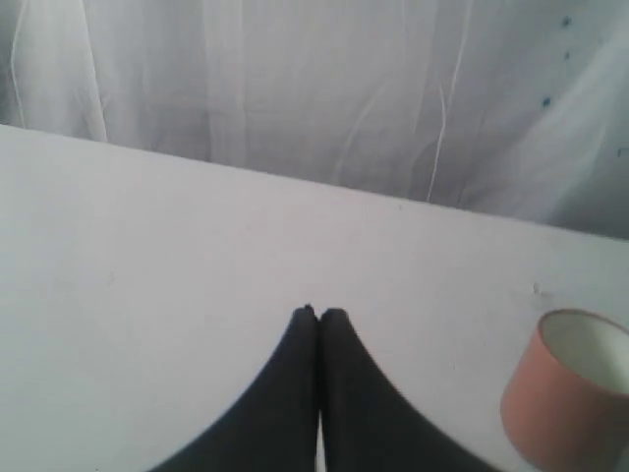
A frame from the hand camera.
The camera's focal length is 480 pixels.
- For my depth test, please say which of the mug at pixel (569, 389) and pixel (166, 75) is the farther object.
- pixel (166, 75)
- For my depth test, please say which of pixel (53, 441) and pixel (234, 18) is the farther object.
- pixel (234, 18)
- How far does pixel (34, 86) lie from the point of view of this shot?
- 85.9 centimeters
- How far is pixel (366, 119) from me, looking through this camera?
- 75.5 centimeters
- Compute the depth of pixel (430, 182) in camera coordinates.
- 78.0 centimeters
